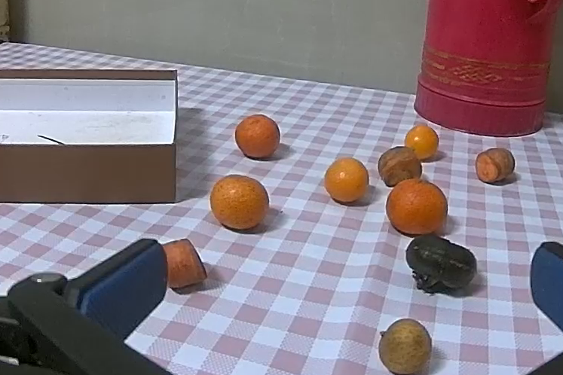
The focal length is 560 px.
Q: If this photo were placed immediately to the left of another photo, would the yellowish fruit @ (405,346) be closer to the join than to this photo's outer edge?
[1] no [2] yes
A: 2
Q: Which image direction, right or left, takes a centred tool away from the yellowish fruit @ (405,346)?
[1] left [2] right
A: 1
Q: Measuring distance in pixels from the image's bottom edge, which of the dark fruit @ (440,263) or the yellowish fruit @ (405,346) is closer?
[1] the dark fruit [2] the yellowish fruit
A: 2
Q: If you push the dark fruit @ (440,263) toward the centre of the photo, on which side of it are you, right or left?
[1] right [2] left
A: 1
